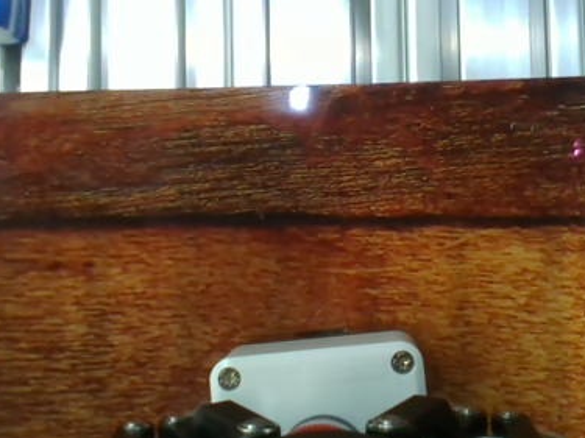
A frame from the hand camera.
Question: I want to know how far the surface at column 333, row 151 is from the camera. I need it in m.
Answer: Approximately 0.312 m

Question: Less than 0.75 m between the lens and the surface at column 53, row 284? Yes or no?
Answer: Yes

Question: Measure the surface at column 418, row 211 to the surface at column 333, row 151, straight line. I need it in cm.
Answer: Approximately 4.6 cm

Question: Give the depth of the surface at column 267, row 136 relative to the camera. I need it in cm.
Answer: Approximately 31.5 cm

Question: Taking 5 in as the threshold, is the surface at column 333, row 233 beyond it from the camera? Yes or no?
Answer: Yes

